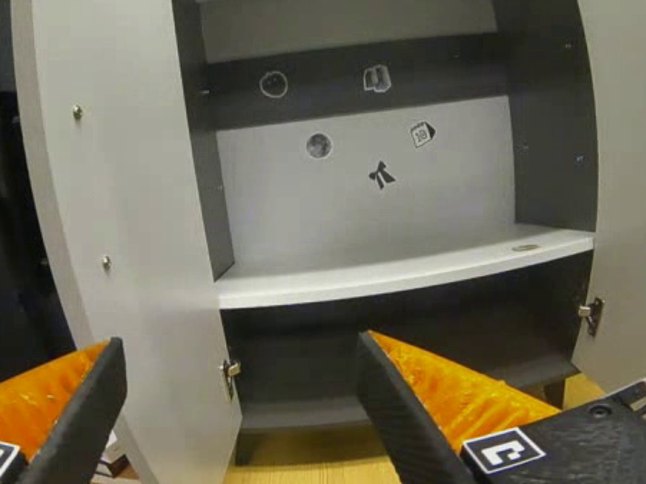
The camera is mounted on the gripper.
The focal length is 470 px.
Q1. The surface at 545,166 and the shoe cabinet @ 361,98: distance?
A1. 311 mm.

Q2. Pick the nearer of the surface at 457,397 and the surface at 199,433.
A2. The surface at 457,397.

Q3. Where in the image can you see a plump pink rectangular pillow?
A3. No plump pink rectangular pillow in view.

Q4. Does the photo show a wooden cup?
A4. No.

